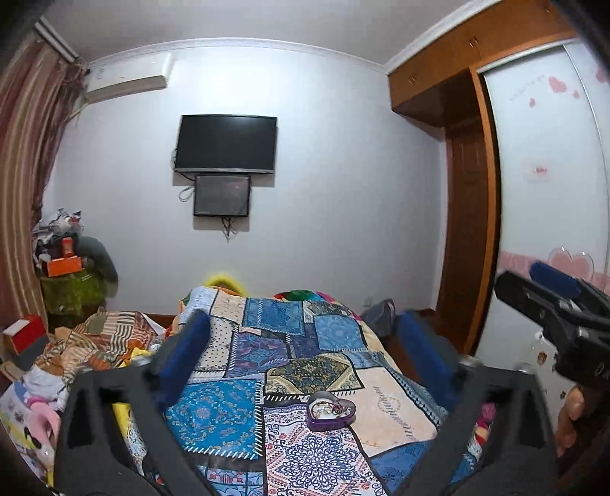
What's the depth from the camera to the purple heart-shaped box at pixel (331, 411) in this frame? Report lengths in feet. 1.3 ft
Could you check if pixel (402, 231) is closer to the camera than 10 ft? yes
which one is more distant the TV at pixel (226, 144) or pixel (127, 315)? the TV at pixel (226, 144)
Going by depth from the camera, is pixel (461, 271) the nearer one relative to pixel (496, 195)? no
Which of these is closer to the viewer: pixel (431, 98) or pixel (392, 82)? pixel (431, 98)
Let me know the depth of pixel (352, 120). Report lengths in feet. 5.8 ft
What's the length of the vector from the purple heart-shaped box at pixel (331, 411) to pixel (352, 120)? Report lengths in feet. 6.6 ft
